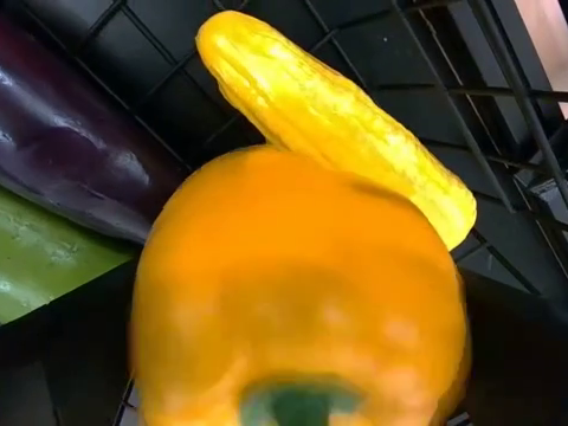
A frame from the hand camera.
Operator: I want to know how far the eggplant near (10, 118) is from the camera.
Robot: It's about 10.6 centimetres away.
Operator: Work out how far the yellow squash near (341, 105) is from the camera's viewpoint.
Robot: Roughly 12.6 centimetres.
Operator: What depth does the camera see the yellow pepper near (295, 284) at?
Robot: Around 6.9 centimetres.
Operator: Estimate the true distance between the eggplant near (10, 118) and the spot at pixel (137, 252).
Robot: Roughly 6.0 centimetres in a straight line.
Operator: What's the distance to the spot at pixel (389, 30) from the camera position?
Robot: 15.2 centimetres.
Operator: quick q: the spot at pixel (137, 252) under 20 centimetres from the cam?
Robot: Yes
